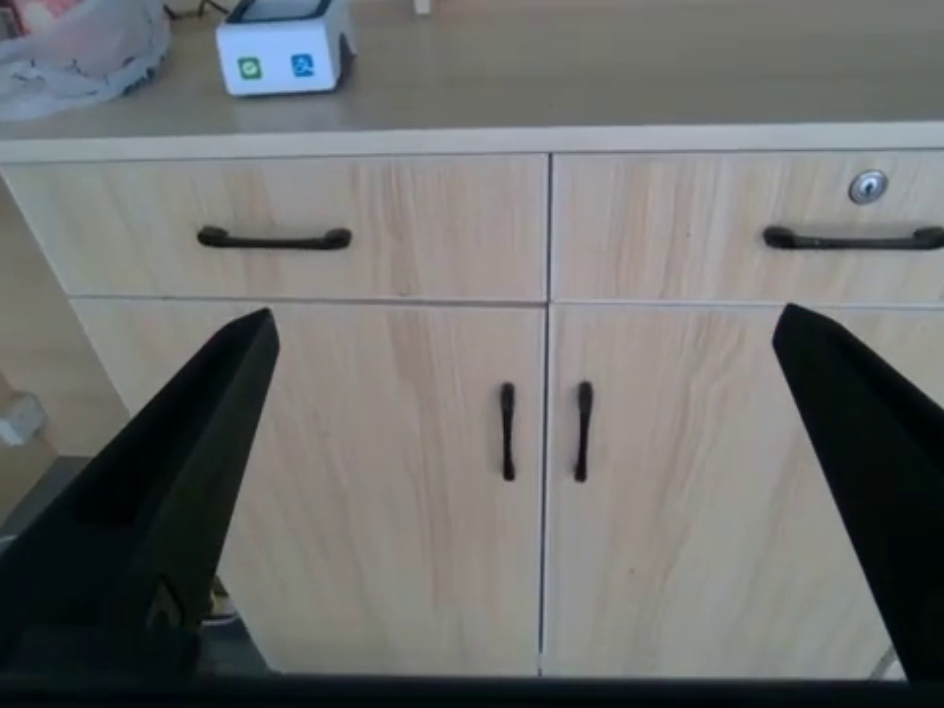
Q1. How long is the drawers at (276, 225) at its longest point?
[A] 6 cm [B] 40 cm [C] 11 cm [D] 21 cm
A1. [B]

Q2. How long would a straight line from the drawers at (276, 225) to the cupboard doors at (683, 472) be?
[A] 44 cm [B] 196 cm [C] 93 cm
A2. [A]

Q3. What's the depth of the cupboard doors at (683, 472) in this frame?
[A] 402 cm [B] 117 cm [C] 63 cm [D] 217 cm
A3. [C]

